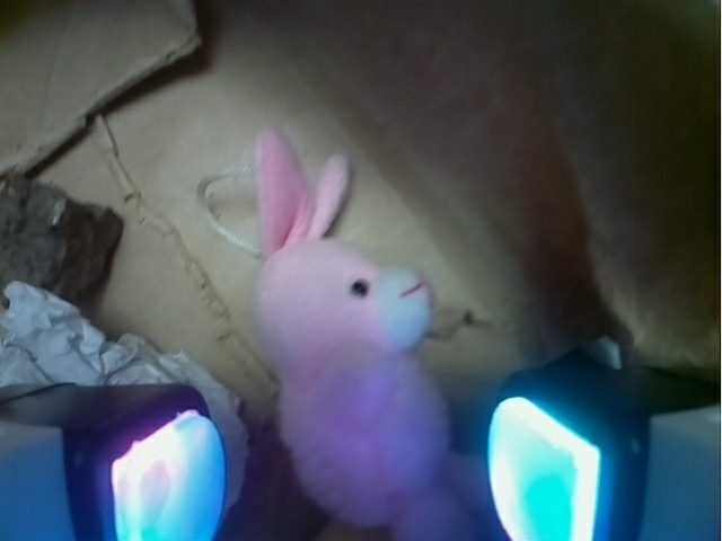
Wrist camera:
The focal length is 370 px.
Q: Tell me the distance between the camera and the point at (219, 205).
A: Approximately 11.5 centimetres
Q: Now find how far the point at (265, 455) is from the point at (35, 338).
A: Approximately 7.1 centimetres
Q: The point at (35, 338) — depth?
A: Approximately 7.7 centimetres
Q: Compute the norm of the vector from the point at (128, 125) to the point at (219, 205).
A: Approximately 3.9 centimetres
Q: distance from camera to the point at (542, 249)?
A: Approximately 11.0 centimetres
